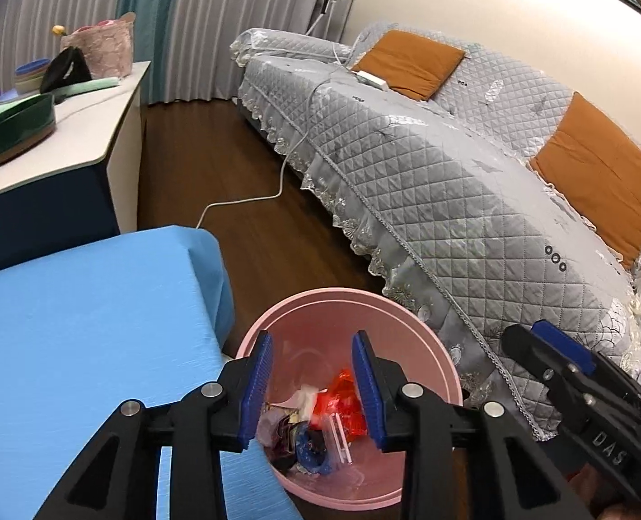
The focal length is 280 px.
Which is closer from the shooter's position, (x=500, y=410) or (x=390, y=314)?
(x=500, y=410)

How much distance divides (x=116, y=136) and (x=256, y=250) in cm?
51.4

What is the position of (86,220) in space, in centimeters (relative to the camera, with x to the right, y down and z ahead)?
(-25.1, -4.5, 21.9)

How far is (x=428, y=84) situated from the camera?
0.98 meters

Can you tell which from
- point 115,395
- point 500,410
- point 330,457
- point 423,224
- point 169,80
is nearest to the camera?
point 500,410

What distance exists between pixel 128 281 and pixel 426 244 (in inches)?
19.75

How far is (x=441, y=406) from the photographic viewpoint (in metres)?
0.07

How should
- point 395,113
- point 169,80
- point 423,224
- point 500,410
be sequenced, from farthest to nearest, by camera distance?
point 169,80, point 395,113, point 423,224, point 500,410

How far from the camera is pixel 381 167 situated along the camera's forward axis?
0.59 m

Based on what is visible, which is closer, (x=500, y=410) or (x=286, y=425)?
(x=500, y=410)

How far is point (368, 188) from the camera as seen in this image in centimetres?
63.7

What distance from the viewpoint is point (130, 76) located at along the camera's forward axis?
503 millimetres

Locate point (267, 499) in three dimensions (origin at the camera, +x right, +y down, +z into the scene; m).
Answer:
(-0.035, 0.159, 0.131)

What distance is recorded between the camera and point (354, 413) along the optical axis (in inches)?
14.72

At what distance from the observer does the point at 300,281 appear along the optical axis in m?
0.70

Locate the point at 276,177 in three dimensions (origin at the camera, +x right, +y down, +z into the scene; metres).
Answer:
(-0.169, -0.320, 1.040)

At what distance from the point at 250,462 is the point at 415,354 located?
0.806 ft

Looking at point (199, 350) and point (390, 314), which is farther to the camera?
point (390, 314)

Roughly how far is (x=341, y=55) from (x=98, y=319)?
1.82 meters

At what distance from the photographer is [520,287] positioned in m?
0.36

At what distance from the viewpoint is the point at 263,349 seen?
0.10 m

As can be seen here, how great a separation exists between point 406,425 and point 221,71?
2.19m

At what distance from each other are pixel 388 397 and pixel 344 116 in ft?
2.34
